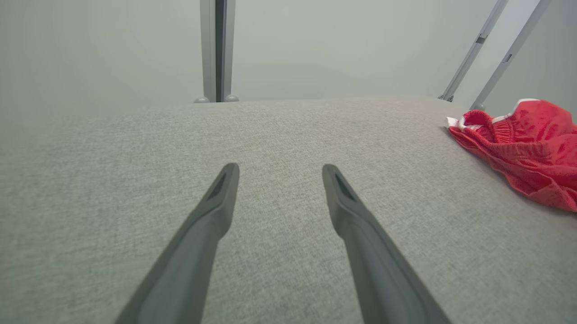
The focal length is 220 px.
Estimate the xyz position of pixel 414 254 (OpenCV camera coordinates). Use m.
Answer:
(0.075, 0.059, 0.128)

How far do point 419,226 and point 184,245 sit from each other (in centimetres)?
14.6

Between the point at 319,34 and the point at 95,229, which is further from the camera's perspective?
the point at 319,34

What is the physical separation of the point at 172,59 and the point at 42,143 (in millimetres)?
359

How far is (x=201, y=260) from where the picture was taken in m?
0.065

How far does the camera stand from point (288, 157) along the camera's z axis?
0.184m

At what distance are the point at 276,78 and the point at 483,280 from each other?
57.1 centimetres

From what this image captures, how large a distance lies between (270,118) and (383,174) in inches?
5.16

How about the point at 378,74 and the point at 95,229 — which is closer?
the point at 95,229

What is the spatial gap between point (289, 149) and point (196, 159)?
0.077 m

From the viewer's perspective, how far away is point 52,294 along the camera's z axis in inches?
3.32

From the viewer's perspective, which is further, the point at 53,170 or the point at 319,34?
the point at 319,34

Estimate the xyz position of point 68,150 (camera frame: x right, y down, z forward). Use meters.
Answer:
(-0.161, -0.005, 0.155)

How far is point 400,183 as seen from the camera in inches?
7.07

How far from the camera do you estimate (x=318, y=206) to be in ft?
0.478

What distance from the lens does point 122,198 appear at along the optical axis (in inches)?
5.04

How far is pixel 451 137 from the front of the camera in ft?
0.916

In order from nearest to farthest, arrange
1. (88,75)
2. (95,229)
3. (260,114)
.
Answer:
(95,229) → (260,114) → (88,75)

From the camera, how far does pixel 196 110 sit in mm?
246

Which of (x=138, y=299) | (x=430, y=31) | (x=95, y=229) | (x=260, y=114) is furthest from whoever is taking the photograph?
(x=430, y=31)

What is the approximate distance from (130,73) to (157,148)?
0.375 m

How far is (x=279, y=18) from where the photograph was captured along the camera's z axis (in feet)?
1.659

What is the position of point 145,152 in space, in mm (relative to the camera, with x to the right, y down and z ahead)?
(-107, -3, 164)
